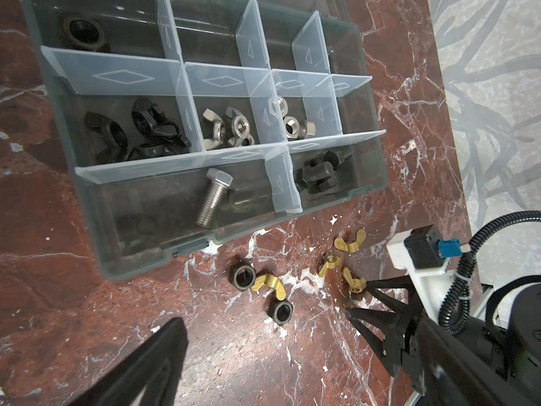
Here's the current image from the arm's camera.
**Question:** Hey, quick one: is the brass wing nut at (x=349, y=247) or the black nut at (x=281, y=309) closer to the gripper's fingertips?
[a] the brass wing nut [b] the black nut
**Answer:** b

**Question:** To line up with the gripper, should the silver screw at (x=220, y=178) travel right or left across the picture?
[a] right [b] left
**Answer:** a

**Question:** In the image, should the silver screw move up or down to reach the black nut at (x=281, y=309)?
[a] up [b] down
**Answer:** b

**Question:** The brass wing nut at (x=349, y=247) is the goal; which way does the silver screw move relative to the camera: farther or closer?
[a] farther [b] closer
**Answer:** a

